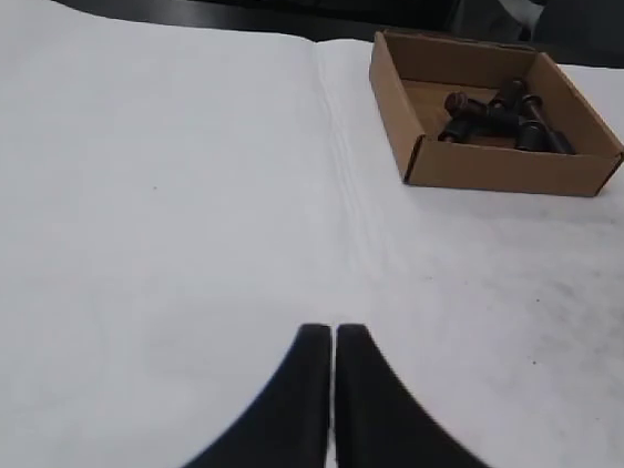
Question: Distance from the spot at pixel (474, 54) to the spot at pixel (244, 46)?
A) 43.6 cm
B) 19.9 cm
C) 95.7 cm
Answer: B)

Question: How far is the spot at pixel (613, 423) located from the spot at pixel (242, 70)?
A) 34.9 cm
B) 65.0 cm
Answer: A)

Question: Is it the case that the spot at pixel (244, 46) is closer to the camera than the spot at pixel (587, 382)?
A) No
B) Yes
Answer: A)

